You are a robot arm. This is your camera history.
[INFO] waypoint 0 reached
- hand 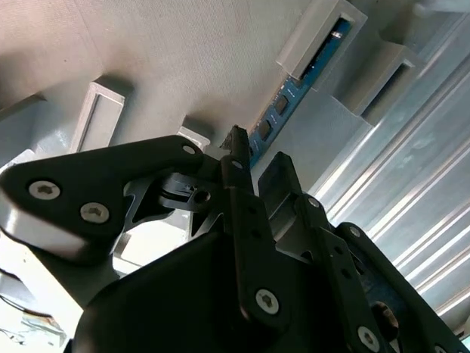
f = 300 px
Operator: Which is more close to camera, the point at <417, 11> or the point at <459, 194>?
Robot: point at <417, 11>
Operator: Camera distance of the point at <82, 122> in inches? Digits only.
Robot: 6.0
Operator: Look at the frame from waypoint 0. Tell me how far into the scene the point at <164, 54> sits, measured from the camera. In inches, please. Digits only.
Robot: 5.8
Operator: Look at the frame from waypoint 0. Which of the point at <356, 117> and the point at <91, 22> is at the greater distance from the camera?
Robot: point at <356, 117>
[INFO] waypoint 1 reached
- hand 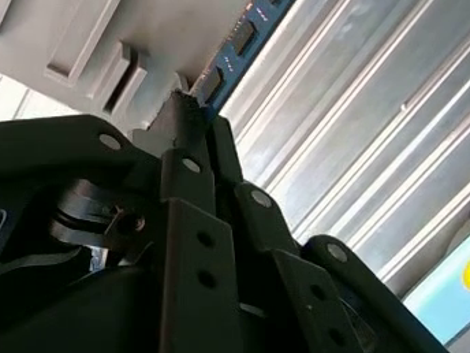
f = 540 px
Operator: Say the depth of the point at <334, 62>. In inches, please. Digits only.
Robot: 12.5
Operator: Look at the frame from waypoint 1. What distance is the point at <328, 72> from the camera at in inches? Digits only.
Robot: 12.6
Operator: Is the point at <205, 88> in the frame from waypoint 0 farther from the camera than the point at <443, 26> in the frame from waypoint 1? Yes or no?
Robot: No.
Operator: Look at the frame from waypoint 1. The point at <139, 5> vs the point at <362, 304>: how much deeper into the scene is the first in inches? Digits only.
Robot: 6.3
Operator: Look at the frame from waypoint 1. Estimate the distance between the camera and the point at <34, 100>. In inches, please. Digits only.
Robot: 11.8
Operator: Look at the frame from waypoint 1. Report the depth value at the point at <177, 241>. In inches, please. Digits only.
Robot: 3.6
